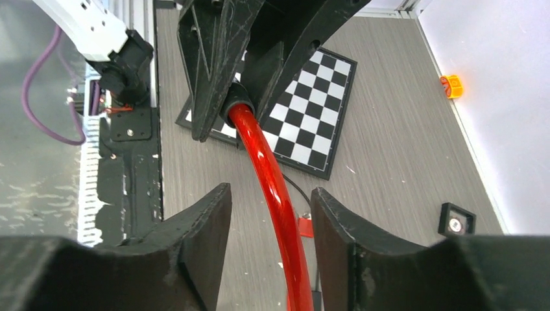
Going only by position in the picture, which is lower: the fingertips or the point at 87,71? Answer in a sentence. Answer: In the picture, the fingertips appear lower than the point at 87,71.
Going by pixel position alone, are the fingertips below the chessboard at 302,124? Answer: Yes.
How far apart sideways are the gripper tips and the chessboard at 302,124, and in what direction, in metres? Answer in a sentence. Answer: The sideways correction needed to align the end effector with the chessboard at 302,124 is 0.056 metres to the right.
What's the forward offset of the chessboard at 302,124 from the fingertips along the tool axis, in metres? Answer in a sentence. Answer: In the gripper's forward direction, the gap from the tips to the chessboard at 302,124 measures 0.338 metres.
